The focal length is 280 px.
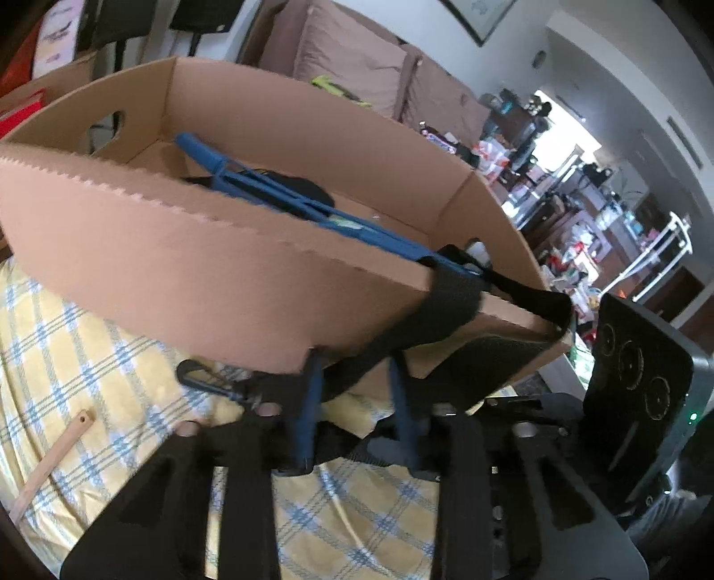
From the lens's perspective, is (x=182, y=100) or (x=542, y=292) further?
(x=182, y=100)

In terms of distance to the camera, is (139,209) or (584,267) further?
(584,267)

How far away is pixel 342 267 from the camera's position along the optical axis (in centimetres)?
8.3

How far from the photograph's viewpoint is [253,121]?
24.1 cm

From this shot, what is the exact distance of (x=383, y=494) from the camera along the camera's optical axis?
14.1 cm

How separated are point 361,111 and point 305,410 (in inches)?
10.52

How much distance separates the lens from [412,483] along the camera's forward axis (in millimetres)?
152

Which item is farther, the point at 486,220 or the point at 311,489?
the point at 486,220

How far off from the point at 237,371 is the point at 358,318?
94 millimetres

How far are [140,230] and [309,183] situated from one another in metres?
0.23

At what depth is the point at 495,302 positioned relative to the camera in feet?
0.36

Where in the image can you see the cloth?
(89, 357)

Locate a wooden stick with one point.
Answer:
(58, 460)

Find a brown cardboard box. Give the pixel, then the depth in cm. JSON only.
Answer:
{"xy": [214, 268], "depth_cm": 8.5}

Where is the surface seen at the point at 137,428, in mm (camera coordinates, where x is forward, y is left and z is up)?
(102, 120, -77)

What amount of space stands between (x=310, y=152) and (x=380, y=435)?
27.5 centimetres

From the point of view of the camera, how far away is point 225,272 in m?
0.09

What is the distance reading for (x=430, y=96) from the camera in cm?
110.8

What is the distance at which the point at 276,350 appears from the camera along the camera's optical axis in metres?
0.13

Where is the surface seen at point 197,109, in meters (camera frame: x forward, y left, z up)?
(0.219, 0.173, 0.196)

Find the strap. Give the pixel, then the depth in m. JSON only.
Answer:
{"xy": [451, 299], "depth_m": 0.095}
